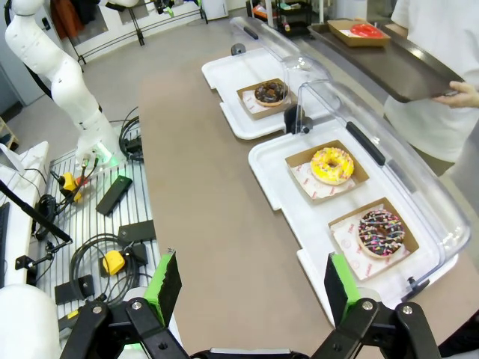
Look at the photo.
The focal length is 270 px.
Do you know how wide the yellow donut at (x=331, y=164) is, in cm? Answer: From the image, the width of the yellow donut at (x=331, y=164) is estimated at 9.3 centimeters.
